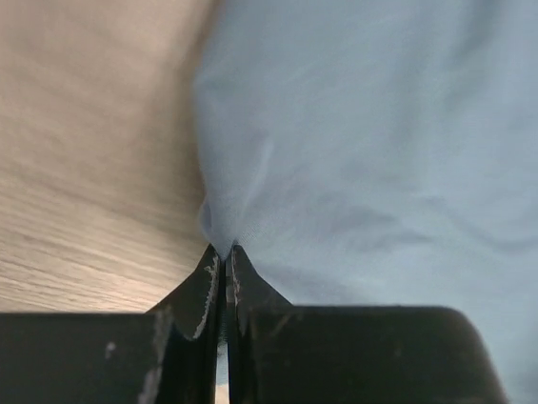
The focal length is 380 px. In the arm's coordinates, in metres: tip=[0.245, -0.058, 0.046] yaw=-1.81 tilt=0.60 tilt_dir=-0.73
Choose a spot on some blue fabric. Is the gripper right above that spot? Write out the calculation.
Blue fabric: pixel (368, 108)
Spot straight below the gripper: (202, 217)
Offset right in the picture ≈ 0.087 m
Offset up in the picture ≈ 0.050 m
Picture right, in the arm's axes = (cos(yaw), sin(yaw)) = (cos(-1.81), sin(-1.81)) = (-0.237, -0.972)
Picture up, in the arm's axes = (-sin(yaw), cos(yaw)) = (0.972, -0.237)
Move = offset right * picture right + offset up * picture up = 0.087 * (-0.237, -0.972) + 0.050 * (0.972, -0.237) = (0.028, -0.096) m
New position = tip + move = (0.245, -0.058) + (0.028, -0.096) = (0.273, -0.154) m
Length of the move = sqrt(0.028^2 + (-0.096)^2) = 0.100 m
Lined up (within 0.02 m)? 0.100 >= 0.02, so no
